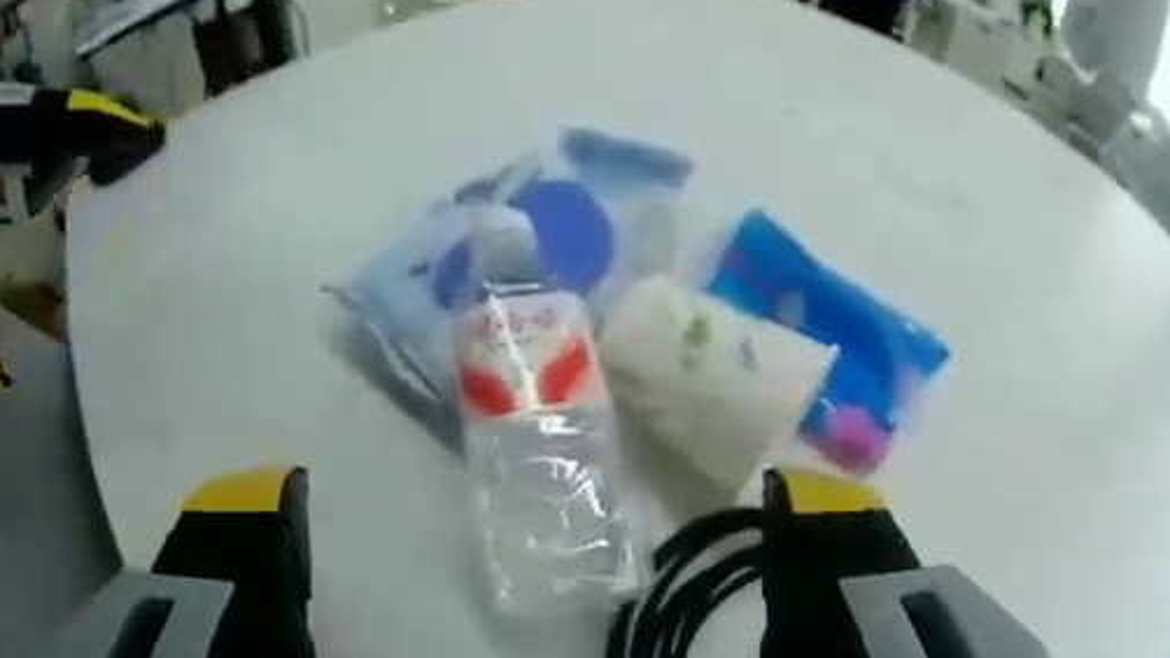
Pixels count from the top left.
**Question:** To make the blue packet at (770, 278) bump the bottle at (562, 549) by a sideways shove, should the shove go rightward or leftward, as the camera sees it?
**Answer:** Leftward

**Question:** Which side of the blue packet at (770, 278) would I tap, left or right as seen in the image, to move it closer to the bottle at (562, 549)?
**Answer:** Right

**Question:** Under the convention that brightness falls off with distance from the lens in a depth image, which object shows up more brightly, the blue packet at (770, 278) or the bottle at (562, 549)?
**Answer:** The bottle

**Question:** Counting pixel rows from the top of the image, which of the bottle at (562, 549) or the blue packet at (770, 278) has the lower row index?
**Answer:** The blue packet

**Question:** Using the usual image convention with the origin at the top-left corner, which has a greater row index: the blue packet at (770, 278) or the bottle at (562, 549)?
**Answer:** The bottle

